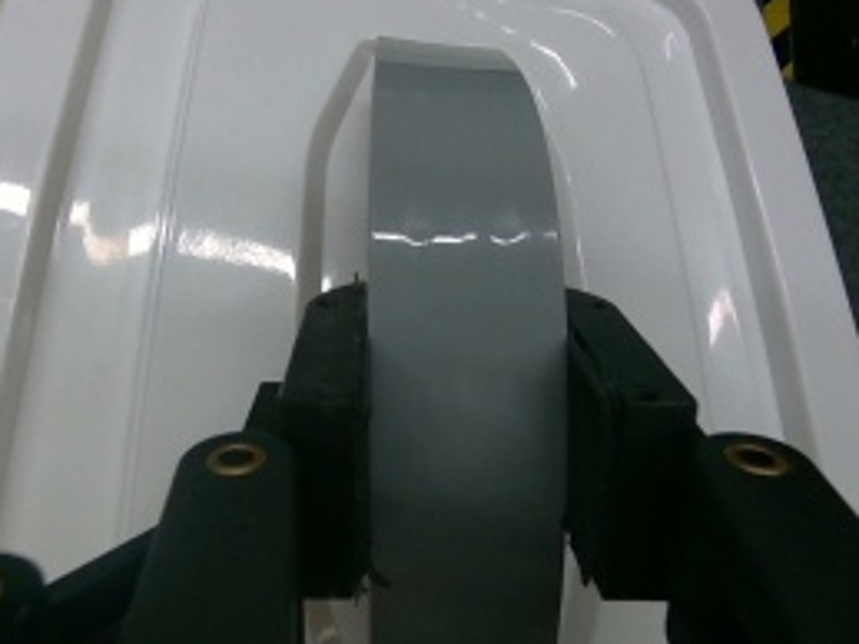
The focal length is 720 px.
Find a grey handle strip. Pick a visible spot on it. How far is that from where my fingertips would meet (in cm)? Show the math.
Where the fingertips would meet: at (450, 337), depth: about 11.2 cm
Grey handle strip: at (469, 323), depth: about 9.1 cm
Forward = object depth - fingertip depth = 9.1 - 11.2 = -2.1 cm
Right of the fingertips: about 0.1 cm
Down from the fingertips: about -0.3 cm
Distance = sqrt(forward^2 + right^2 + down^2) = sqrt((-2.1)^2 + 0.1^2 + (-0.3)^2) = 2.1 cm
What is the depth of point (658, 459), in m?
0.077
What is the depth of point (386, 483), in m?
0.087
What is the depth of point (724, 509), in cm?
6.5
